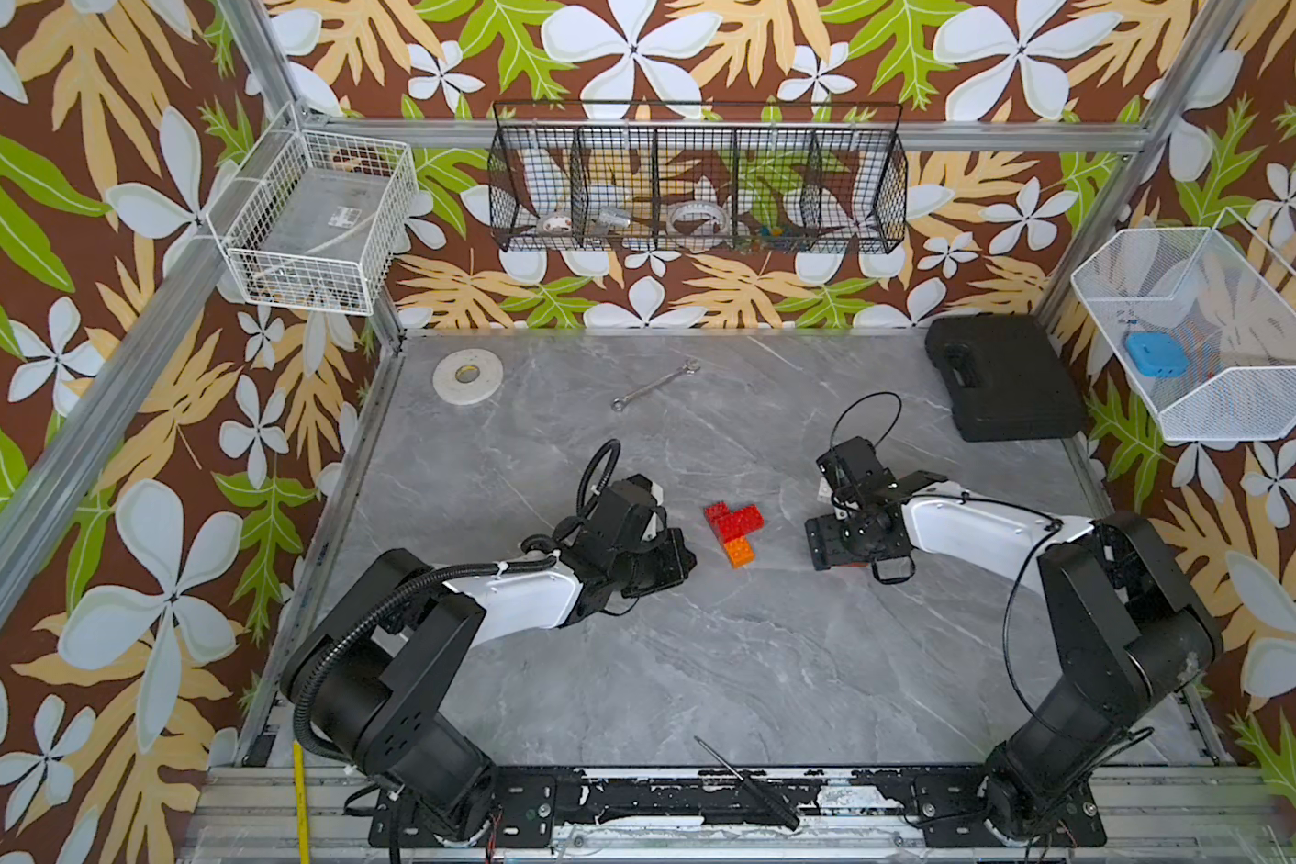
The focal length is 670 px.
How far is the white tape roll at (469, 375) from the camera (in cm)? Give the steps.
Opposite edges: (432, 375), (506, 375)
Physical size ≈ 12.7 cm
Size in the image = 506 - 432 = 74 px
Depth = focal length × physical size / size in the image = 670 × 12.7 / 74 = 115.0 cm
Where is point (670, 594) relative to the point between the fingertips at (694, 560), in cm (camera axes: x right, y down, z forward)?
-3.3, 4.9, 0.9
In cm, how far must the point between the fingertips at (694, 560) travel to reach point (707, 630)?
9.2
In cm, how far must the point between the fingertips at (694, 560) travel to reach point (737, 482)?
16.9
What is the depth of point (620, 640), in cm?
88.4
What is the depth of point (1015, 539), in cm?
54.7
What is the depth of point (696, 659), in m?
0.869
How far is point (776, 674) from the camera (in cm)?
85.7
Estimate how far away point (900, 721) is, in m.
0.822
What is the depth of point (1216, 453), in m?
0.836
